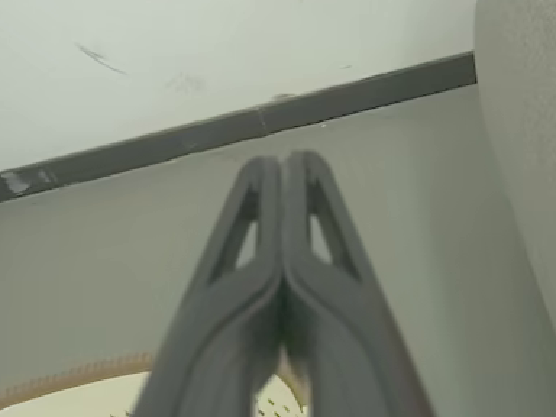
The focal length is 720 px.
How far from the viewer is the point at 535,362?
0.65 meters

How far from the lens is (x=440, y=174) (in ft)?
2.75

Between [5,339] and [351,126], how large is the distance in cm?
51.1

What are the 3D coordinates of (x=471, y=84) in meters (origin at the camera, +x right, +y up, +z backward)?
(0.245, 0.159, -0.924)

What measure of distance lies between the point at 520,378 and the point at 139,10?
582 millimetres

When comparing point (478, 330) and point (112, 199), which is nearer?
point (478, 330)

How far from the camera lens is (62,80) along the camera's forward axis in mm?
922

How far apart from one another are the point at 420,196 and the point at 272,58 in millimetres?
252

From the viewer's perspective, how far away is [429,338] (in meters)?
0.69

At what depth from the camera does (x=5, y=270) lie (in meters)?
0.94

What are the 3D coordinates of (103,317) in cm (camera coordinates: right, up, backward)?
(-20.7, -12.9, -83.6)

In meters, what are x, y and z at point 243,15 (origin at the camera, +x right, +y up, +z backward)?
(-0.042, 0.232, -0.854)

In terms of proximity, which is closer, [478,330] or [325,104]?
[478,330]

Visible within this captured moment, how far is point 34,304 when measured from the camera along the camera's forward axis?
0.88 m

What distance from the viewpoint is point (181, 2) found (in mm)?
841

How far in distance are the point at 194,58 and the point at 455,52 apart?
0.32 meters

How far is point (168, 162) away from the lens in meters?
1.00

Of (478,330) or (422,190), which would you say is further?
(422,190)

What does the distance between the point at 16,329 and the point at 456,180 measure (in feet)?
1.82

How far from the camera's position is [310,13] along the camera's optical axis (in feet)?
2.79

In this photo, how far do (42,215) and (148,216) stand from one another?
0.592 ft
